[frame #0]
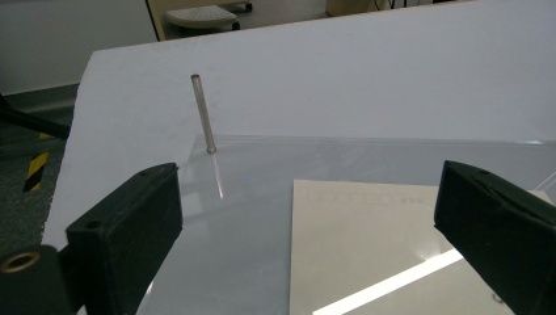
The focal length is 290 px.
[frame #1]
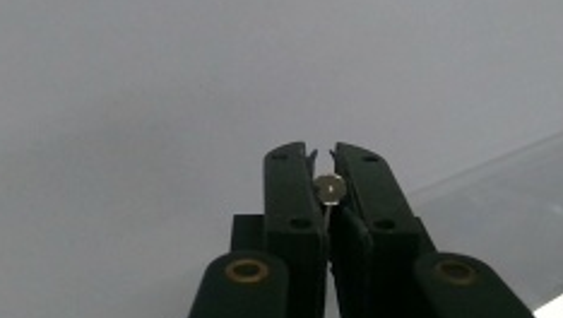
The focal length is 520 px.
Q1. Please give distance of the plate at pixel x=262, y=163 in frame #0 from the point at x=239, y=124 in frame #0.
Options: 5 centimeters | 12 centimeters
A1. 5 centimeters

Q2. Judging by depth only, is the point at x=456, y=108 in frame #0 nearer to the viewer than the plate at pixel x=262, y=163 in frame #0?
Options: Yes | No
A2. No

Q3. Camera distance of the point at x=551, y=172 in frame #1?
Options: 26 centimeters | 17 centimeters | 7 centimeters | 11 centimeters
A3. 17 centimeters

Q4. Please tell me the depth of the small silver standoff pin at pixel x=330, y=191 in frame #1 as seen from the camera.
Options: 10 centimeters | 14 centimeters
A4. 10 centimeters

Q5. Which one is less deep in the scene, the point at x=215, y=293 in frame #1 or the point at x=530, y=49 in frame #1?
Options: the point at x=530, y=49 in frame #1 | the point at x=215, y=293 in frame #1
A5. the point at x=215, y=293 in frame #1

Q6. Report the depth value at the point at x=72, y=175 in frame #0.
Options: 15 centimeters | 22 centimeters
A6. 22 centimeters

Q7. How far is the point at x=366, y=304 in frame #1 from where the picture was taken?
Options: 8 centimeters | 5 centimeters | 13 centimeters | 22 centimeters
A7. 8 centimeters

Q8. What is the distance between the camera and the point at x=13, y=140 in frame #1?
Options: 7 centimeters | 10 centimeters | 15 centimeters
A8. 15 centimeters

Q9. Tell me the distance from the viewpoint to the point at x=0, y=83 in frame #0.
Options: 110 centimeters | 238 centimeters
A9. 110 centimeters

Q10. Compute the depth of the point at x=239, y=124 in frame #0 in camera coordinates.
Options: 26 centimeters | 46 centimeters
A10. 26 centimeters

